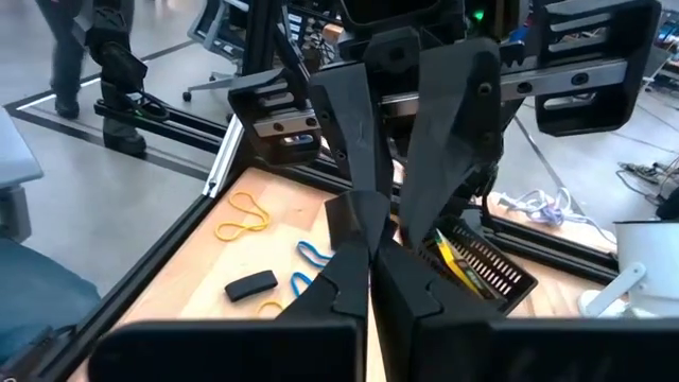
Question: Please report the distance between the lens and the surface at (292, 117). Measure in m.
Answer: About 0.187 m from the camera.

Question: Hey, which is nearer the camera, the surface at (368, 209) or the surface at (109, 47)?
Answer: The surface at (368, 209) is the nearer one.

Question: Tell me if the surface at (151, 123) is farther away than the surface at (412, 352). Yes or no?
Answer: yes

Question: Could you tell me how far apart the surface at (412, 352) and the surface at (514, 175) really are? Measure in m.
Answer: approx 3.103 m

